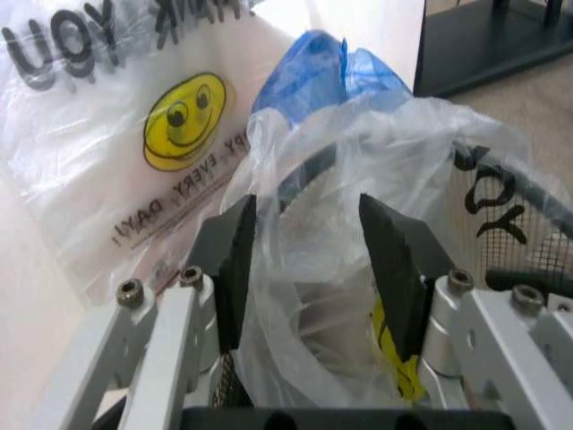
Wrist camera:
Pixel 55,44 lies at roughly 23.7 centimeters from the camera.
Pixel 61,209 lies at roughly 27.3 centimeters from the camera.
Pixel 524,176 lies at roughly 16.7 centimeters from the camera.
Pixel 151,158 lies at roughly 30.8 centimeters from the camera.
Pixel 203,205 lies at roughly 37.7 centimeters from the camera.
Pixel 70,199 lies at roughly 27.5 centimeters from the camera.
